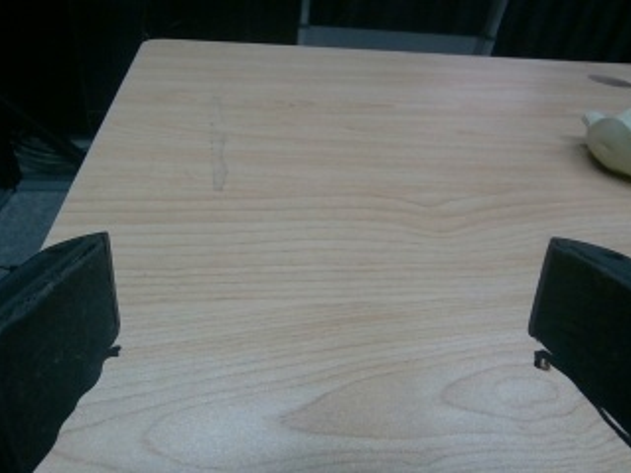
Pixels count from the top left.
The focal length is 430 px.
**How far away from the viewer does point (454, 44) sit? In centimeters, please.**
Somewhere near 127.9 centimetres.

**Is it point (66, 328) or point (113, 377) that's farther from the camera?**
Point (113, 377) sits farther back.

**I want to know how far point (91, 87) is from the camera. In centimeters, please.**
Estimated at 99.4 centimetres.

